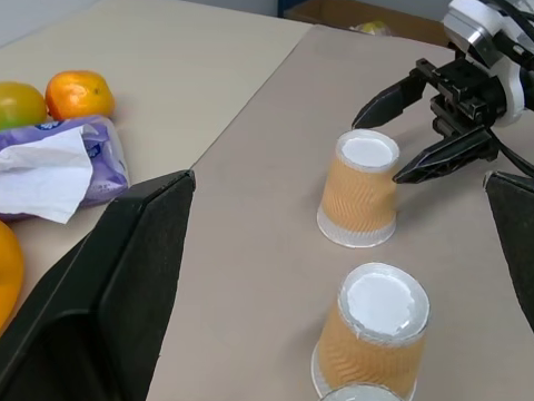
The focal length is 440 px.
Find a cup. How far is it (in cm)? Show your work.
Position in the image: (357, 209)
Edge pixels: (355, 247), (360, 130)
Apparent size = √((360 − 355)² + (247 − 130)²) = 117 px
True size ≈ 10.1 cm
Depth = focal length × true size ÷ apparent size = 440 × 10.1 ÷ 117 = 38.0 cm
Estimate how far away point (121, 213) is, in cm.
7.3
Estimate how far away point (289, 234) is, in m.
0.390
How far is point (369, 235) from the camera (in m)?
0.377
